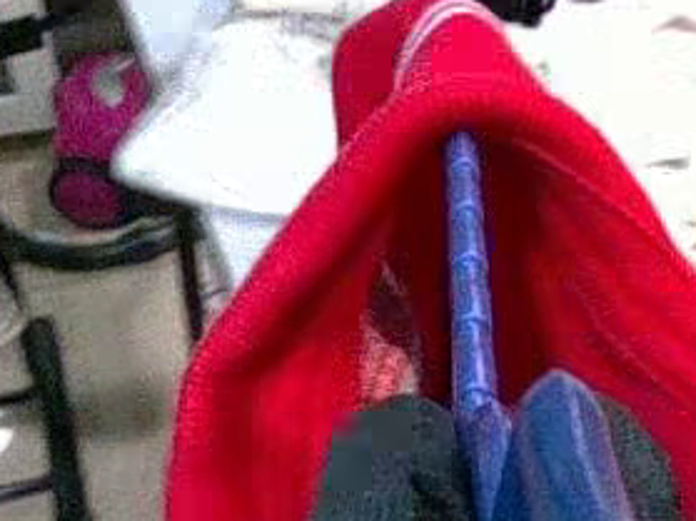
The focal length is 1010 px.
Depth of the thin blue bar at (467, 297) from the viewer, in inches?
About 4.5 inches.

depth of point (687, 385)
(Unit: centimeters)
About 13.8 centimeters.

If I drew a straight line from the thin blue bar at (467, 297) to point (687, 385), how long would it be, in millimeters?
About 43 millimeters.

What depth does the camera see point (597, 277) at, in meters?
About 0.139 meters.

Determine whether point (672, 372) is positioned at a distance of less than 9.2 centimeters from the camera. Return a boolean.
False

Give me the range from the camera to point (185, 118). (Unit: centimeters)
About 45.7 centimeters.

